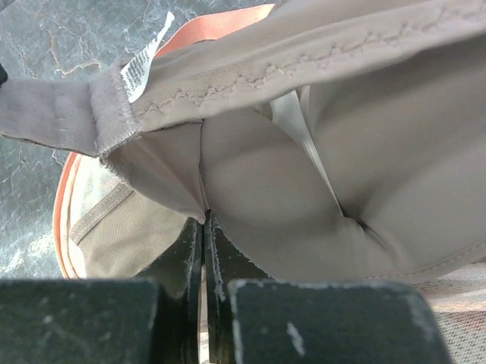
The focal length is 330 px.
Identify whether the small label seen at (134, 73) is left or right of the gripper in the image. Tell me briefly. -> Left, as far as I can tell.
If I'm looking through this camera, how far away is the small label seen at (134, 73)? Round it. Tell me briefly. -> 10 centimetres from the camera.
